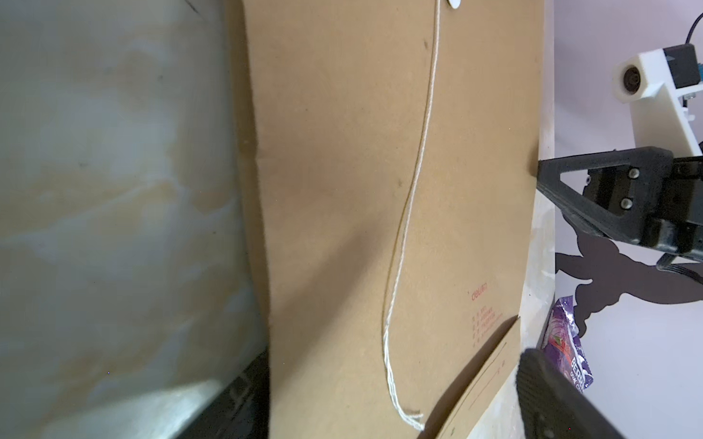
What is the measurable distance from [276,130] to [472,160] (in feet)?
0.397

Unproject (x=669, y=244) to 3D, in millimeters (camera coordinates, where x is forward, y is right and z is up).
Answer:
(183, 206, -16)

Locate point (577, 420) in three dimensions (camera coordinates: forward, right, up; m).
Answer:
(0.064, 0.047, -0.039)

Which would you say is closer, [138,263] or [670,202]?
[138,263]

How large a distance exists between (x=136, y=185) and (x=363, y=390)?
0.324 ft

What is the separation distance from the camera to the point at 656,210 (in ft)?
0.632

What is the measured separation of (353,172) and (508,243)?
0.165m

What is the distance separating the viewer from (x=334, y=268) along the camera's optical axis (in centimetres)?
10.8

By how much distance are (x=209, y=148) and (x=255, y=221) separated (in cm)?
2.1

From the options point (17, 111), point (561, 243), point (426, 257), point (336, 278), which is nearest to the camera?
point (17, 111)

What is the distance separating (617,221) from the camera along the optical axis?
20.1 centimetres

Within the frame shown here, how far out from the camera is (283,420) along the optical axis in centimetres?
10.1

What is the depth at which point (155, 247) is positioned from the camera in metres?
0.076

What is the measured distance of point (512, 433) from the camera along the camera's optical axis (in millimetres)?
297

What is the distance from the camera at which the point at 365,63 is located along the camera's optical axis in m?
0.105

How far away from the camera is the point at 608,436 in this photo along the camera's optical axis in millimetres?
60

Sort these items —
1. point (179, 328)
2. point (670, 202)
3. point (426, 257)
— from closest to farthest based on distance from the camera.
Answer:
point (179, 328) < point (426, 257) < point (670, 202)

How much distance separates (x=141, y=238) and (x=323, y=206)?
0.148 feet

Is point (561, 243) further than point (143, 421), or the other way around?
point (561, 243)

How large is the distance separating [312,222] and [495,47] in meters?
0.161

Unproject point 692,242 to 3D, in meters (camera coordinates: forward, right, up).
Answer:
(0.174, 0.212, -0.014)

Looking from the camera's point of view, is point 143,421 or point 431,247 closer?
point 143,421

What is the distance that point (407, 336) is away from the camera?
0.144m
